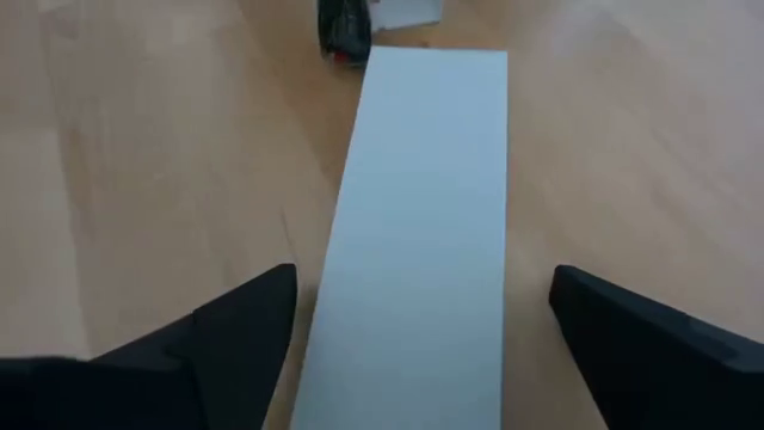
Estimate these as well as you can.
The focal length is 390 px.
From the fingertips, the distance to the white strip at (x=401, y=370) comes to 2.4 centimeters.
